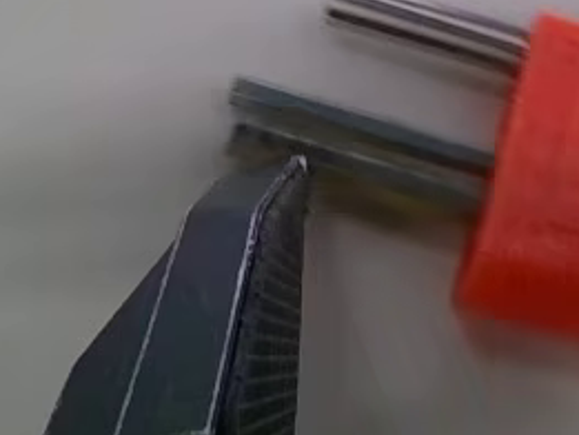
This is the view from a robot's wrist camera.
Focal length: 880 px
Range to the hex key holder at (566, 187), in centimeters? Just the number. 10.8
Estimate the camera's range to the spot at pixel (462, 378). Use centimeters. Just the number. 10.9
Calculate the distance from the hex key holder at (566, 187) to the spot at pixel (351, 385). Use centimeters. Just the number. 3.6
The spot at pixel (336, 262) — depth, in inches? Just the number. 4.5
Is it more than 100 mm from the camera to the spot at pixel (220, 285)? No.
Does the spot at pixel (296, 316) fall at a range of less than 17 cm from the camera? Yes.
